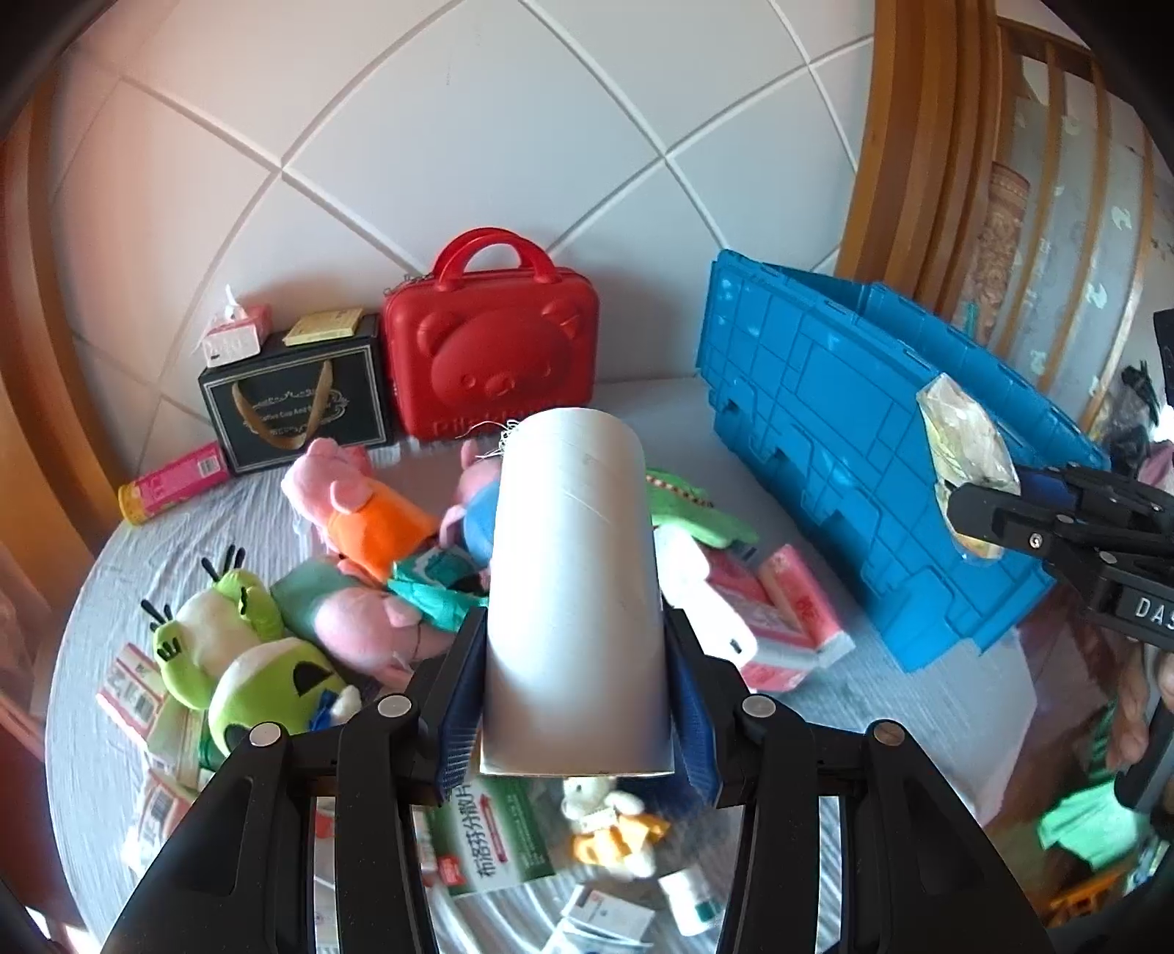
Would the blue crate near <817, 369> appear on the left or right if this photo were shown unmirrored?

right

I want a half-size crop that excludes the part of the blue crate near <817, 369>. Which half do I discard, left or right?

right

